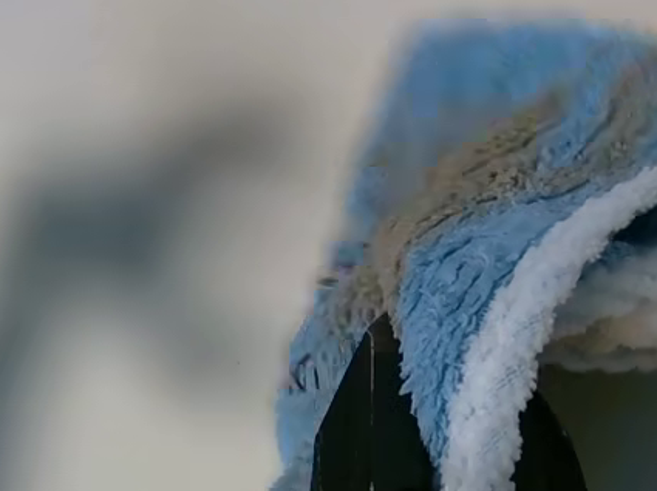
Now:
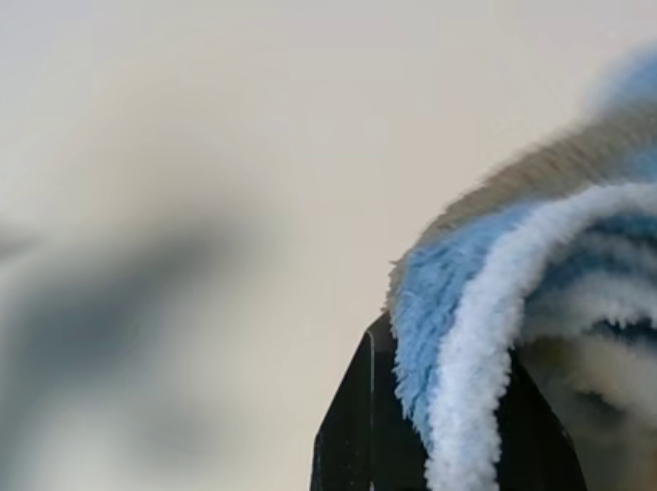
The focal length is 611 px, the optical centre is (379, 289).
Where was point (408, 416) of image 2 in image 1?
on the gripper
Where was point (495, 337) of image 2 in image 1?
moved
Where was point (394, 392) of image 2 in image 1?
on the gripper
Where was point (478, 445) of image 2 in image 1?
moved
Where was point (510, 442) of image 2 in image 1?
on the gripper
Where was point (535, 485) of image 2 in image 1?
on the gripper
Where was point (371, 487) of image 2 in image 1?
on the gripper
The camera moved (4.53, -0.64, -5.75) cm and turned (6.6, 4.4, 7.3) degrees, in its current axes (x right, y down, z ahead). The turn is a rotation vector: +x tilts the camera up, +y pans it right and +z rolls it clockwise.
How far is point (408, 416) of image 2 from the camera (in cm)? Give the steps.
In image 1: it moves with the camera, so can't triangulate
Depth ~ 9.2 cm
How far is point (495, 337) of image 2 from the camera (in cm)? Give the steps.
In image 1: it moved, so can't triangulate
Depth ~ 9.0 cm
